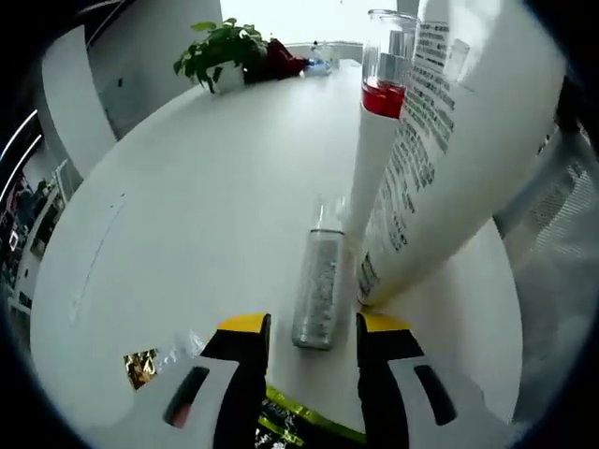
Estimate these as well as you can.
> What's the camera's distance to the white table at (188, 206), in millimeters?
217 millimeters
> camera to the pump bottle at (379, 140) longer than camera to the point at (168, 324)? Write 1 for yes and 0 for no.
0
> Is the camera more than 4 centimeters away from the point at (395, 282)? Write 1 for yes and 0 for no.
1
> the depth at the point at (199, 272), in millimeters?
162 millimeters
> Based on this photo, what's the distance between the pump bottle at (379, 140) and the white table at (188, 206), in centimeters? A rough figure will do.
23 centimeters
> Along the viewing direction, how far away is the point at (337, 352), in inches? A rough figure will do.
5 inches
